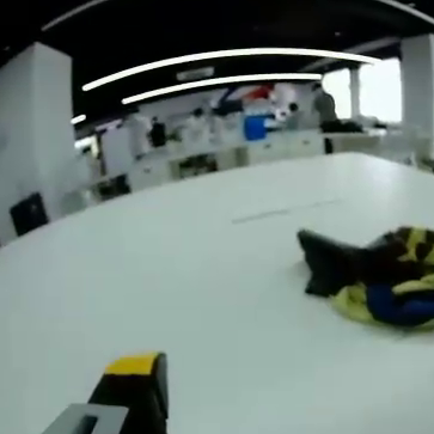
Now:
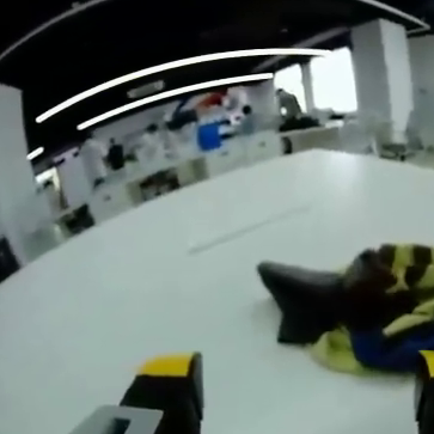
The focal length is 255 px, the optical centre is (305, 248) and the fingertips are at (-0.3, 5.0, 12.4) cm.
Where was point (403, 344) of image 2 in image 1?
[410, 305]
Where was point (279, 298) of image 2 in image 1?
[310, 258]
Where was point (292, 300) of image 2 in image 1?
[322, 258]
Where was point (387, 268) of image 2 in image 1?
[402, 241]
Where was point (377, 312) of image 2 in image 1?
[389, 273]
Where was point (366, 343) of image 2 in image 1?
[379, 299]
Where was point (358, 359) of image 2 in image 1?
[371, 311]
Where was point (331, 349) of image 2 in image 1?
[350, 301]
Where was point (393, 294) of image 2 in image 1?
[404, 262]
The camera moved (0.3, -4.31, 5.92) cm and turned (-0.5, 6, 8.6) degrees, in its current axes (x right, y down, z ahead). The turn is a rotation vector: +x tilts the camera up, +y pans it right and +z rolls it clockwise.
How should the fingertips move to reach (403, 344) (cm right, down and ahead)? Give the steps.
In image 1: (410, 305)
Lens distortion: too large to triangulate
Depth ≈ 19.7 cm
Right of the camera ≈ 8.4 cm
Down from the camera ≈ 8.3 cm
From the fingertips = (right, down, depth) − fingertips = (8.4, 8.3, 19.7) − (-0.3, 5.0, 12.4) = (8.7, 3.3, 7.3) cm
Between the fingers? no
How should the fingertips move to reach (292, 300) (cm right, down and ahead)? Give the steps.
In image 1: (322, 258)
Lens distortion: small
Without the rotation = (322, 258) rotated by (0.5, -6, -8.6) degrees = (297, 255)
Shift in y = 255 − 300 = -45 px
Pixels from centre = 255 − 248 = 7 px
Depth = (focal length × move down − pixels from centre × move ahead) ÷ shift = (255 × (-4.31) − 7 × 5.92) ÷ (-45) = (-1099.05 − 41.44) ÷ (-45) = -1140.49 ÷ (-45) = 25.3 cm
Right of the camera = (x − centre x) × depth ÷ focal length = (292 − 305) × 25.3 ÷ 255 = -1.3 cm
Down from the camera = (y − centre y) × depth ÷ focal length = (300 − 248) × 25.3 ÷ 255 = 5.2 cm
From the fingertips = (right, down, depth) − fingertips = (-1.3, 5.2, 25.3) − (-0.3, 5.0, 12.4) = (-1.0, 0.2, 12.9) cm
Between the fingers? no
